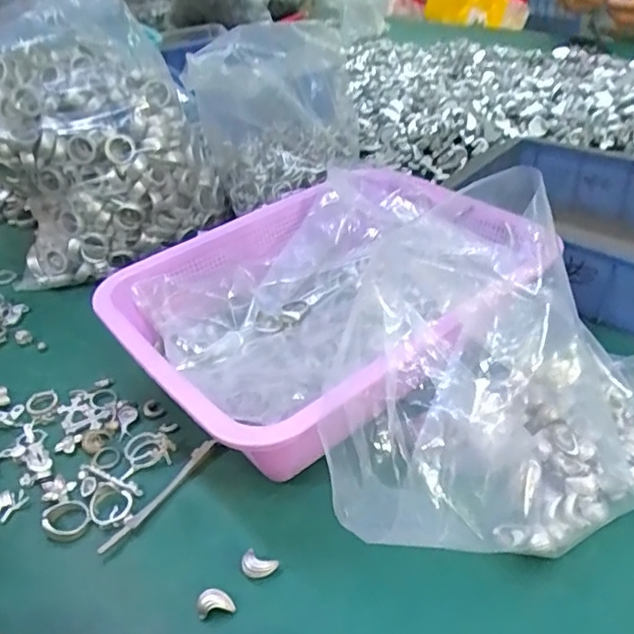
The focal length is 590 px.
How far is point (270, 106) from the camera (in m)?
0.539
